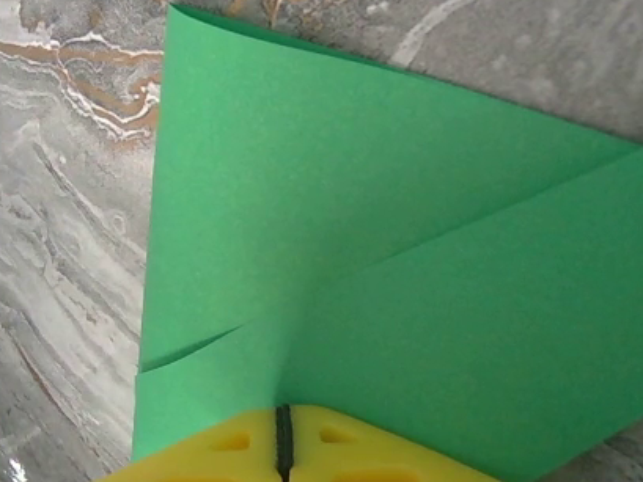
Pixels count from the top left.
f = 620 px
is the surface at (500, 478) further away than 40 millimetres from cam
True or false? true
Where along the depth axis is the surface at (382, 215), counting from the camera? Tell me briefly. From where the picture was taken, the surface at (382, 215) is about 72 millimetres away.
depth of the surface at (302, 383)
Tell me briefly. The surface at (302, 383) is at a depth of 87 millimetres.
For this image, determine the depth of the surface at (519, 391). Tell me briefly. The surface at (519, 391) is at a depth of 70 millimetres.
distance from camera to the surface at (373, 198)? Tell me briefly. The surface at (373, 198) sits 72 millimetres from the camera.
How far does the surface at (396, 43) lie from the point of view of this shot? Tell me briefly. The estimated depth of the surface at (396, 43) from the camera is 67 millimetres.
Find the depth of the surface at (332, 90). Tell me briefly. The estimated depth of the surface at (332, 90) from the camera is 70 millimetres.
